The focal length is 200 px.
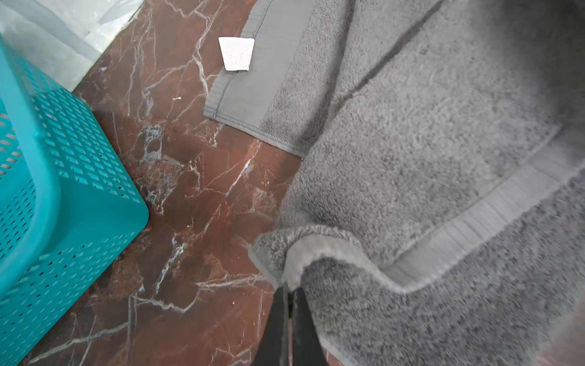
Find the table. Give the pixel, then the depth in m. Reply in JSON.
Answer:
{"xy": [196, 196], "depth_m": 0.217}

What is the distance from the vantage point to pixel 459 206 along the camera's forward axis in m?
0.115

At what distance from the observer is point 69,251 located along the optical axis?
0.153m

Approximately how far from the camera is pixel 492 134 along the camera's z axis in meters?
0.116

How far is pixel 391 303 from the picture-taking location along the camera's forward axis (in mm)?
117

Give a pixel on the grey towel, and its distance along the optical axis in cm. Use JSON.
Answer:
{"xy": [411, 142], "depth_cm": 12.3}

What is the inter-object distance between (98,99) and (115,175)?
0.149m

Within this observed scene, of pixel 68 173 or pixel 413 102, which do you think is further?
pixel 68 173

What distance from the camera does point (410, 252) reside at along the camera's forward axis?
11.7 centimetres

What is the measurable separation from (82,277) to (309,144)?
248 millimetres

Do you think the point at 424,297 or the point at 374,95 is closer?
the point at 424,297

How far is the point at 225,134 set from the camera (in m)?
0.222

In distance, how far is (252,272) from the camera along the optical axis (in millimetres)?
190

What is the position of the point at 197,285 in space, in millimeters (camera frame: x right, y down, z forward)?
(-92, 94, 200)

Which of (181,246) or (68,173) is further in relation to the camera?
(181,246)

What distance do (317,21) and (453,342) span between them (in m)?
0.271

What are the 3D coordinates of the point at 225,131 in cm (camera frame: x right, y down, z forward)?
(-7.2, -5.1, 22.2)

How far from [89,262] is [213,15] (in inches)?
11.18

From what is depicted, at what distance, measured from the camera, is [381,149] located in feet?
0.422
